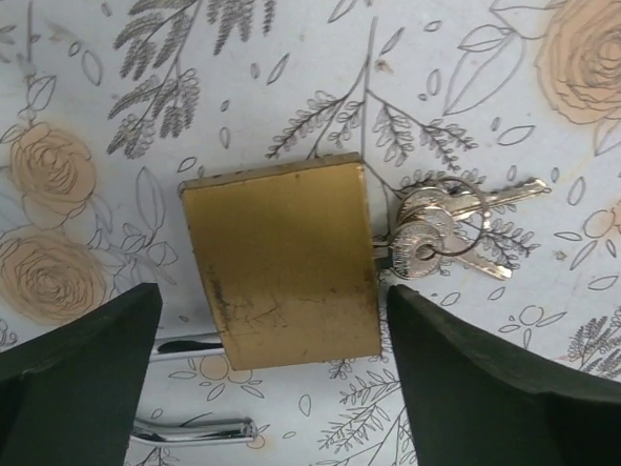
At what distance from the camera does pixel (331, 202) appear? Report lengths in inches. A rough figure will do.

Maybe 5in.

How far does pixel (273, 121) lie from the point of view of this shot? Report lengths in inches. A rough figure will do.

Estimated at 5in.

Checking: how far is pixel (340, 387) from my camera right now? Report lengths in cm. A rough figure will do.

It's 17cm away.

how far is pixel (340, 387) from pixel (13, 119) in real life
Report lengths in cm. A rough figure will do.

Looks like 14cm.

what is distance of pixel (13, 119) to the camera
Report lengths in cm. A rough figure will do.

It's roughly 12cm from the lens.

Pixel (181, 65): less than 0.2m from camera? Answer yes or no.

yes

